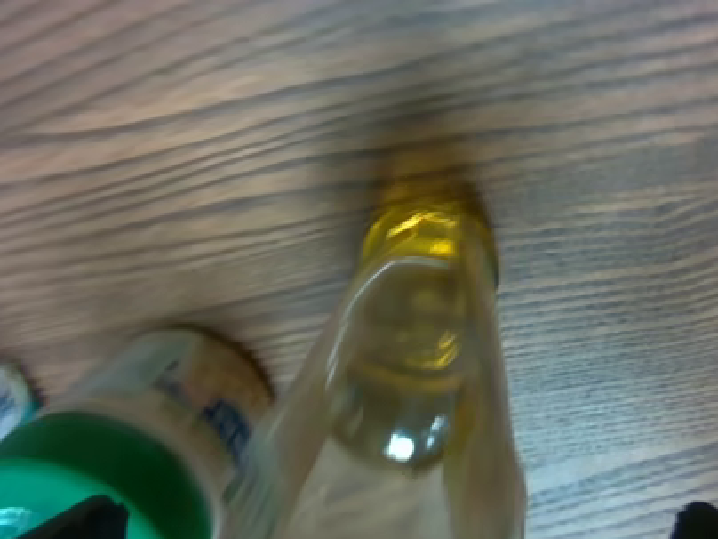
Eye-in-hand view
The side offset from the fingertips to the green lid works out to eight centimetres left.
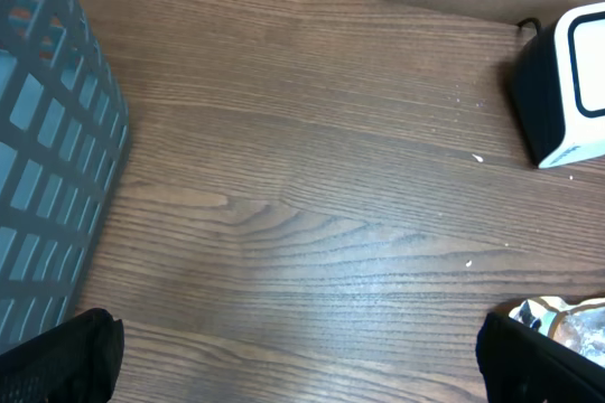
The side offset from the fingertips to the grey basket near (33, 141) works out to thirteen centimetres left.
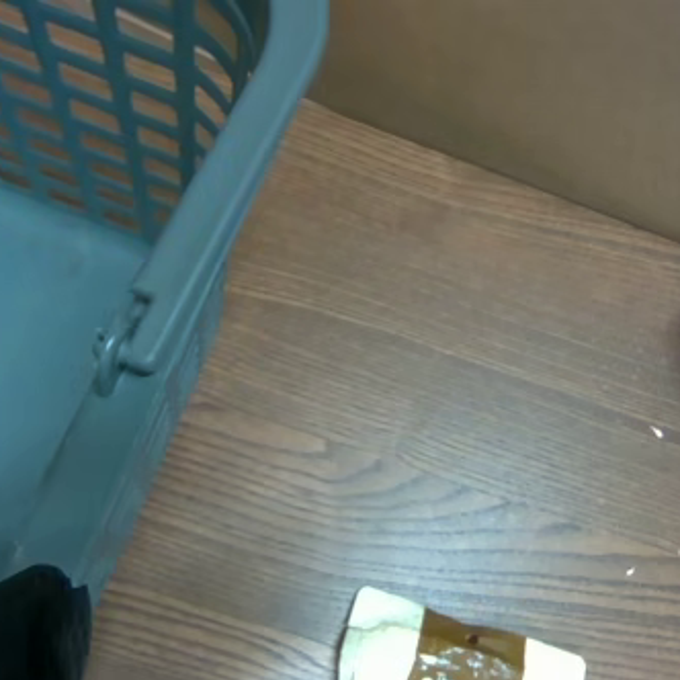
The side offset from the fingertips to the grey basket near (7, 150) works out to twenty-four centimetres left.
